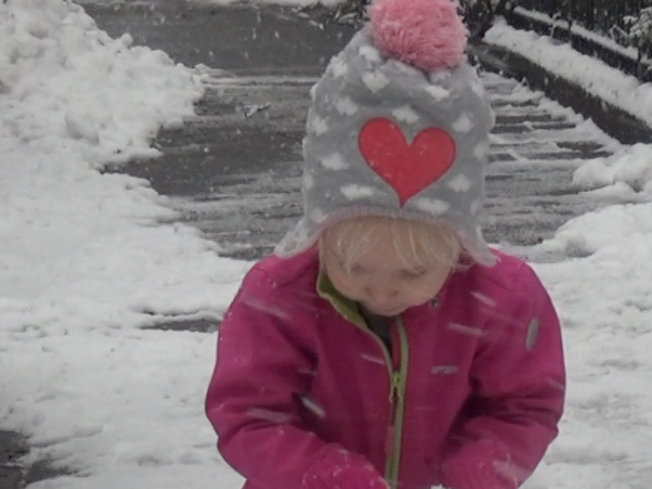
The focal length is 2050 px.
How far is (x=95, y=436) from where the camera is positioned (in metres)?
5.77

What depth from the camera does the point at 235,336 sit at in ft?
8.78

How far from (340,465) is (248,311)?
0.27m

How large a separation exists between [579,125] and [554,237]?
343 centimetres

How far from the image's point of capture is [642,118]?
10387mm

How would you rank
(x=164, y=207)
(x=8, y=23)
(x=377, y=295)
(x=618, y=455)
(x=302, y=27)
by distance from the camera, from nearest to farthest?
(x=377, y=295)
(x=618, y=455)
(x=164, y=207)
(x=8, y=23)
(x=302, y=27)

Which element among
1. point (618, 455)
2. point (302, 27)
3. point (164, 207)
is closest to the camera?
point (618, 455)

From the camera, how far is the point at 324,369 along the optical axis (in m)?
2.69

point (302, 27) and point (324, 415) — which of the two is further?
point (302, 27)

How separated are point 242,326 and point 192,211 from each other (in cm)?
661

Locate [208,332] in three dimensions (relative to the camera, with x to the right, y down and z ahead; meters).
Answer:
(-0.39, 0.29, 6.95)

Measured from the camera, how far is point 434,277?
2615mm

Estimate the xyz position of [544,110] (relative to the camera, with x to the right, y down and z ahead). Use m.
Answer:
(1.31, -0.81, 12.33)

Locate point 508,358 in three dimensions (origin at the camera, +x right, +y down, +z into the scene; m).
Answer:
(0.24, 0.15, 2.69)

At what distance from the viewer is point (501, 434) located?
8.77ft

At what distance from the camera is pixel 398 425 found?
106 inches

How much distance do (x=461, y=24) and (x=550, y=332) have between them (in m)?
0.42

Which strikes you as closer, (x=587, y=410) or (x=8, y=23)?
(x=587, y=410)

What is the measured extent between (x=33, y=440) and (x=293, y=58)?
948 centimetres

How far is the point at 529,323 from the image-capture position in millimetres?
2696

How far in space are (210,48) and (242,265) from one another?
7690 mm

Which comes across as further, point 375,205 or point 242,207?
point 242,207

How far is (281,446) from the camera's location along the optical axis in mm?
2581
